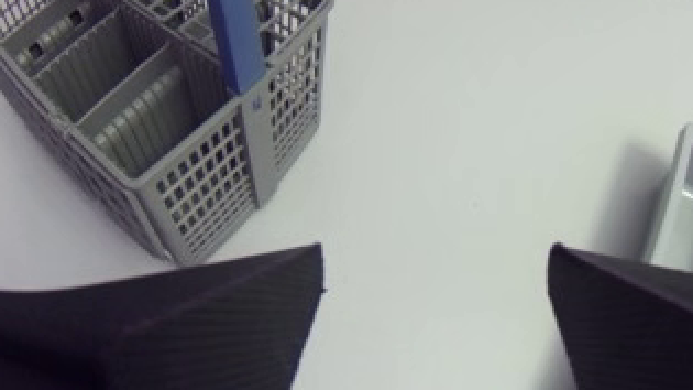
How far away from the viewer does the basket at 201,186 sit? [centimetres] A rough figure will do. I'd say 25 centimetres.
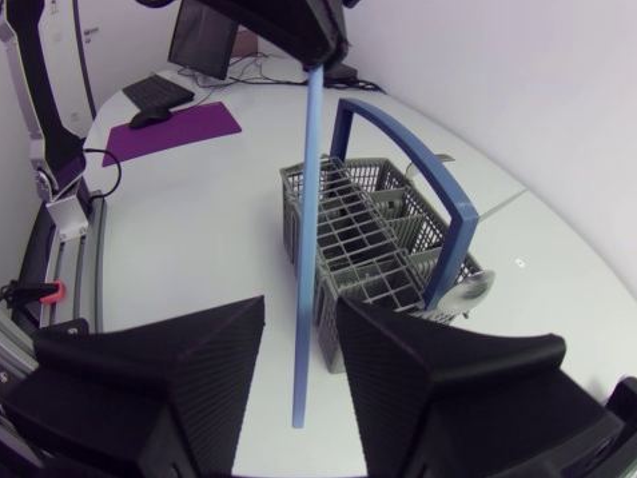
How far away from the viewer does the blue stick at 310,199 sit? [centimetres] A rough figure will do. I'd say 10 centimetres.
